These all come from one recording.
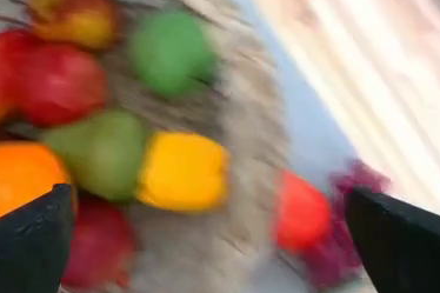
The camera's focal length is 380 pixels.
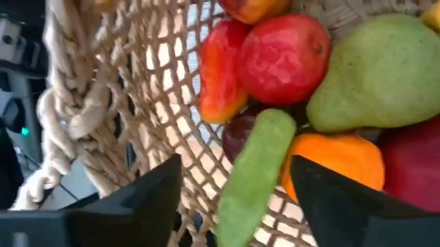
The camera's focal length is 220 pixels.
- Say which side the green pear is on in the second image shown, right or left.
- right
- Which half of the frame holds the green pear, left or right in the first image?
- left
